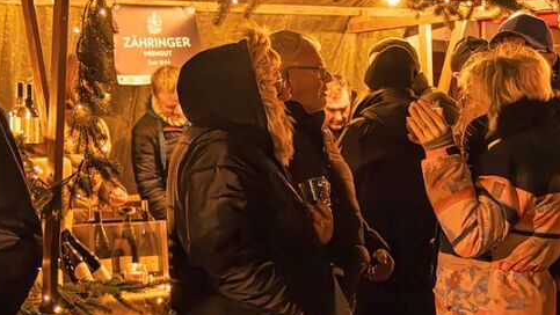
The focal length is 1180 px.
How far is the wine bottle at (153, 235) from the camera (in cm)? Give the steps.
Edges: (146, 206), (148, 273)
Real span ≈ 35.6 cm
Span in the image = √((148 - 146)² + (273 - 206)²) = 67 px
Distance = focal length × real span / span in the image = 1180 × 35.6 / 67 = 627.0 cm
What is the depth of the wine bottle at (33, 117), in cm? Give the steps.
Edges: (32, 83), (35, 144)
Real span ≈ 33.4 cm
Span in the image = √((35 - 32)² + (144 - 83)²) = 61 px
Distance = focal length × real span / span in the image = 1180 × 33.4 / 61 = 646.1 cm
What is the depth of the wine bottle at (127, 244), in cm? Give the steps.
Edges: (122, 219), (125, 277)
Real span ≈ 30.8 cm
Span in the image = √((125 - 122)² + (277 - 219)²) = 58 px
Distance = focal length × real span / span in the image = 1180 × 30.8 / 58 = 626.6 cm
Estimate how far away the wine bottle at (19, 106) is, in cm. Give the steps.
Edges: (18, 81), (18, 138)
Real span ≈ 31.5 cm
Span in the image = 138 - 81 = 57 px
Distance = focal length × real span / span in the image = 1180 × 31.5 / 57 = 652.1 cm
